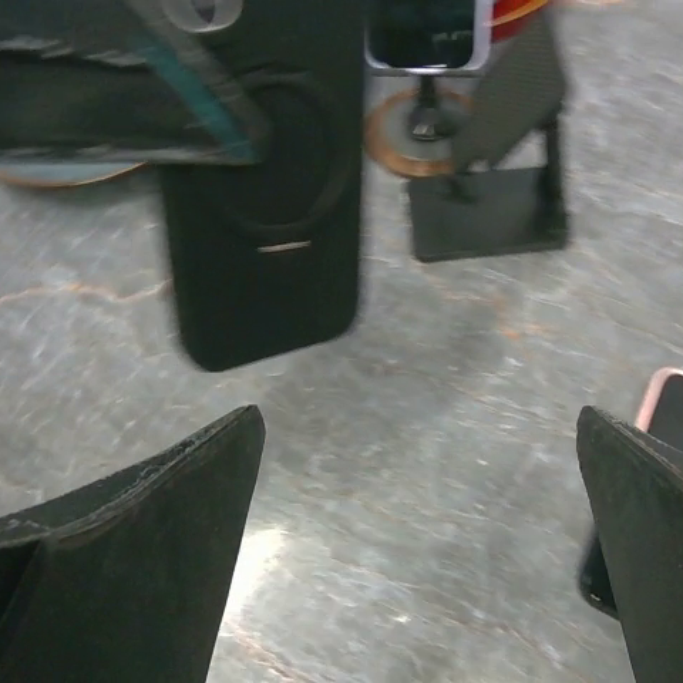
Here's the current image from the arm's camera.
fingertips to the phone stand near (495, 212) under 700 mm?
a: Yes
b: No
a
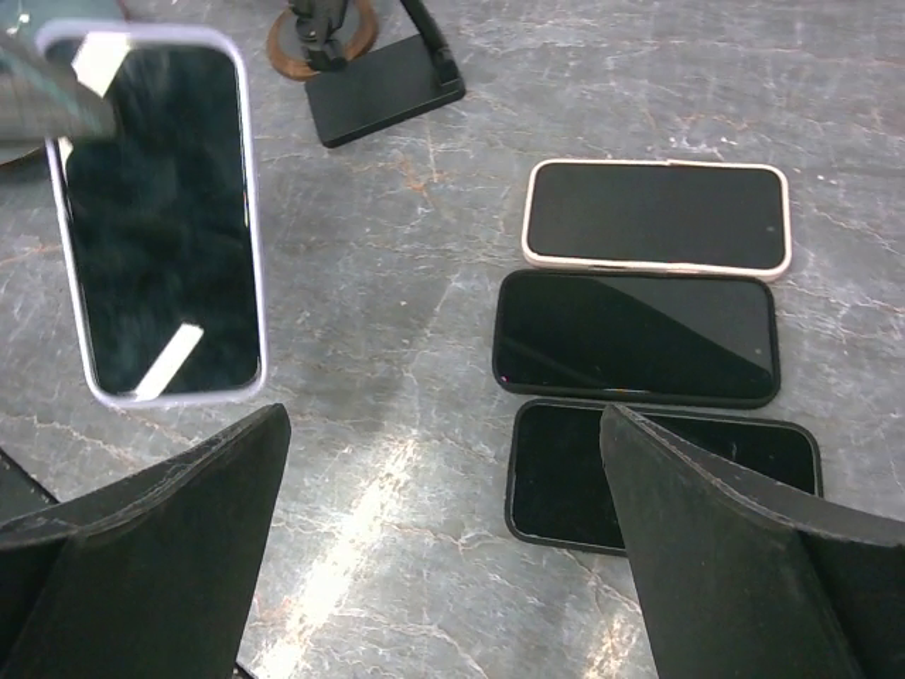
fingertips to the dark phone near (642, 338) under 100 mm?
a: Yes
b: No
b
